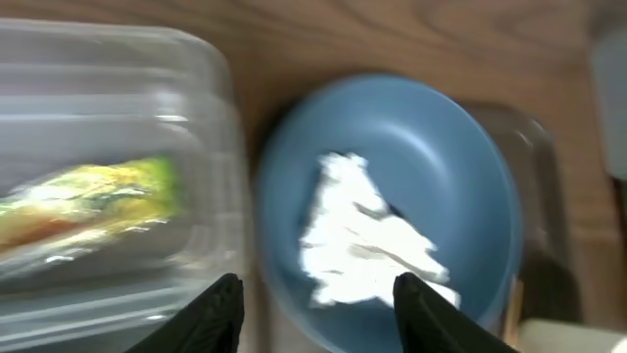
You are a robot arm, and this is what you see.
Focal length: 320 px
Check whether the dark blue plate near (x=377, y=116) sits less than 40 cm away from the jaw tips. yes
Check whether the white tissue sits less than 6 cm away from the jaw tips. no
